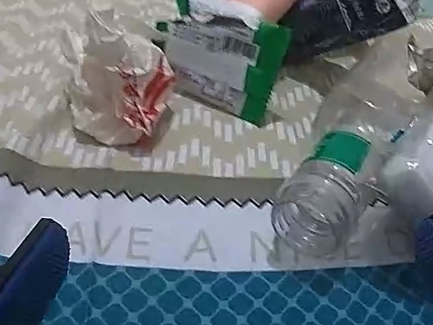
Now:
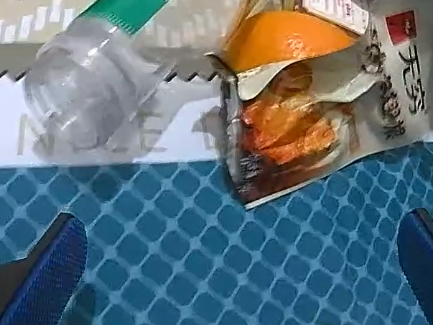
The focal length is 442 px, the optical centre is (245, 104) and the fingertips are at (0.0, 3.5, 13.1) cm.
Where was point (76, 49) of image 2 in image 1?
[310, 183]
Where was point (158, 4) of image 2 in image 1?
[365, 148]
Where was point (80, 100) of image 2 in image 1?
[320, 221]
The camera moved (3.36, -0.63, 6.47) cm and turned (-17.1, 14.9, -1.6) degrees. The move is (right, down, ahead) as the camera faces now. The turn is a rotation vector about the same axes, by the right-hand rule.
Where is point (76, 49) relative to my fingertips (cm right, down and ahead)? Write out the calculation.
Same point in image 1: (310, 183)
Lens distortion: too large to triangulate
Depth by eye ≈ 13.7 cm
Right of the camera ≈ -5.6 cm
Down from the camera ≈ -1.8 cm
From the fingertips = (right, down, depth) - fingertips = (-5.6, -1.8, 13.7) - (0.0, 3.5, 13.1) = (-5.6, -5.3, 0.6) cm
Would closing now pinch that exact spot? no
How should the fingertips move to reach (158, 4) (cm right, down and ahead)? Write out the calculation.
Same point in image 1: (365, 148)
Lens distortion: too large to triangulate
Depth by eye ≈ 16.1 cm
Right of the camera = (x - centre x) × depth / focal length = (158 - 245) × 16.1 / 442 = -3.2 cm
Down from the camera = (y - centre y) × depth / focal length = (4 - 104) × 16.1 / 442 = -3.6 cm
From the fingertips = (right, down, depth) - fingertips = (-3.2, -3.6, 16.1) - (0.0, 3.5, 13.1) = (-3.2, -7.1, 3.0) cm
Would closing now pinch that exact spot? no
